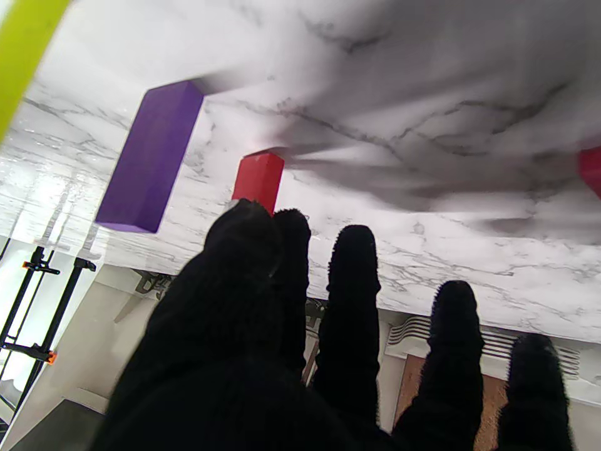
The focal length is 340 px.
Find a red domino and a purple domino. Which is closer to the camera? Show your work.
Red domino: pixel (260, 171), depth ≈ 11.9 cm
Purple domino: pixel (154, 149), depth ≈ 9.0 cm
Depths: 9.0 < 11.9
Closer: purple domino
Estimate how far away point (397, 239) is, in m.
0.192
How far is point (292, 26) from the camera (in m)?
0.070
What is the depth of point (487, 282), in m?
0.242
